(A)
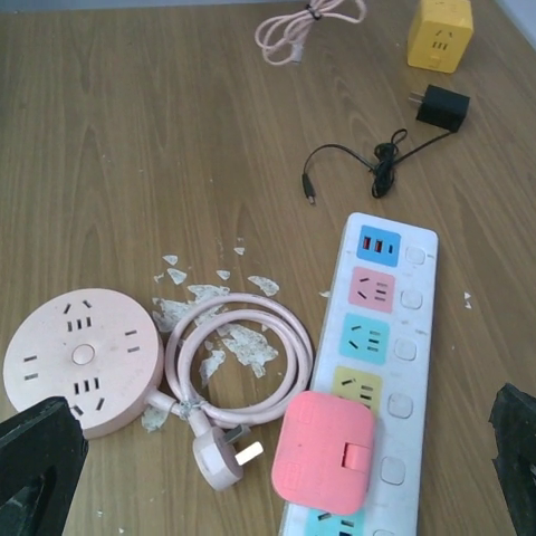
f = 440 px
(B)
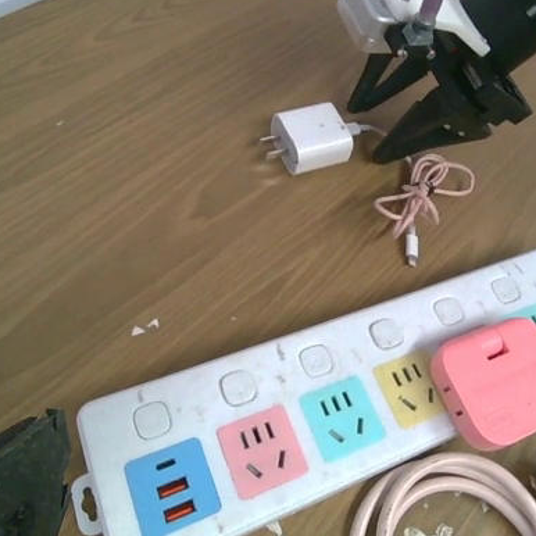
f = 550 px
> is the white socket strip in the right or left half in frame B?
Left
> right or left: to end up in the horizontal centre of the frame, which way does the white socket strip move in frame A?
Left
